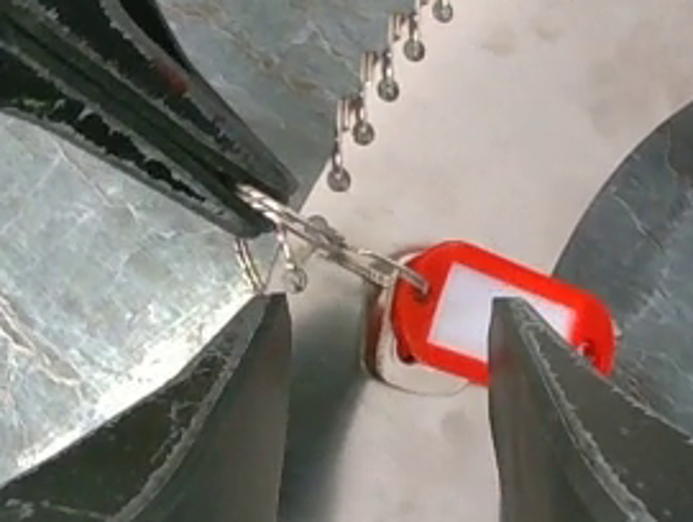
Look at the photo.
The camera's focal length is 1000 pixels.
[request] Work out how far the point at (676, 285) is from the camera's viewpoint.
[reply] 8.9 in
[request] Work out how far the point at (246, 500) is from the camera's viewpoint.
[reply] 4.3 in
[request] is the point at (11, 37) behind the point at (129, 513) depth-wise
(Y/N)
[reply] Y
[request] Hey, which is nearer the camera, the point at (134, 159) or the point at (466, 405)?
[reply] The point at (134, 159)
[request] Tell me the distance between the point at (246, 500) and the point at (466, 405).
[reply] 3.0 in
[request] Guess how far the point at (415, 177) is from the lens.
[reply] 6.9 in
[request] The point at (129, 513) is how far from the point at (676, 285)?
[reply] 6.9 in
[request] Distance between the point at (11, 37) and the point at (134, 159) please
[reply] 0.9 in
